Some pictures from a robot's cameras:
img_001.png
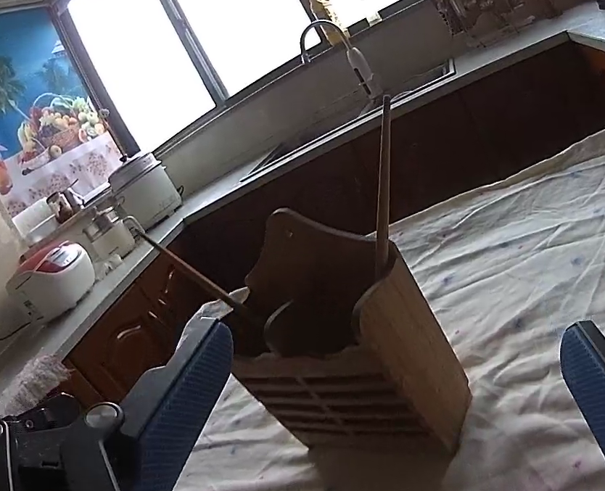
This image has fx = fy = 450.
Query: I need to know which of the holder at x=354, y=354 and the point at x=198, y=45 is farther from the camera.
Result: the point at x=198, y=45
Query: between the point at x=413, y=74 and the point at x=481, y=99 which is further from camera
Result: the point at x=413, y=74
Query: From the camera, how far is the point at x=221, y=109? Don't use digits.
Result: two hundred seventeen centimetres
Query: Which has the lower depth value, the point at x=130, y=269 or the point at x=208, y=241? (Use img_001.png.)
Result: the point at x=130, y=269
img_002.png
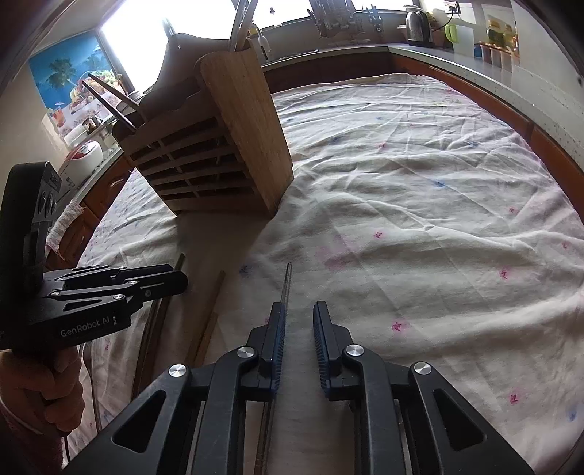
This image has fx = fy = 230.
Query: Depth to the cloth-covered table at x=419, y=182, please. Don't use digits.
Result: sixteen centimetres
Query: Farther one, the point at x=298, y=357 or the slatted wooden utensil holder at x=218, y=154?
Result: the slatted wooden utensil holder at x=218, y=154
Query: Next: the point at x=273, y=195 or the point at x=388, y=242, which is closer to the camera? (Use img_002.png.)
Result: the point at x=388, y=242
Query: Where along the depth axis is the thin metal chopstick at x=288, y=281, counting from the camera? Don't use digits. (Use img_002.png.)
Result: fifteen centimetres
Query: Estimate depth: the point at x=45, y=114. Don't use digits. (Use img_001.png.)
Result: one hundred ninety-eight centimetres
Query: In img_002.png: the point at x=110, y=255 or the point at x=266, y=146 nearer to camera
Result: the point at x=266, y=146
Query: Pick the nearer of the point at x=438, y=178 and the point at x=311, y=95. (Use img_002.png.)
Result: the point at x=438, y=178
